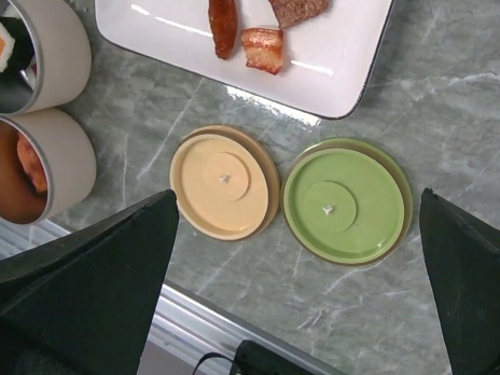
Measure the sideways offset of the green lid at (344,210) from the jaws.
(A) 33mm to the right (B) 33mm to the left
A
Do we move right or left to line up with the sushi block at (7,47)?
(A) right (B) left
B
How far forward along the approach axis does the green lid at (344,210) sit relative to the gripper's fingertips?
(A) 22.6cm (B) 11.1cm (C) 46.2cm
B
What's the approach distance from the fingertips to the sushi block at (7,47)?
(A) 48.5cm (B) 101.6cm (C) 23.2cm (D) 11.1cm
C
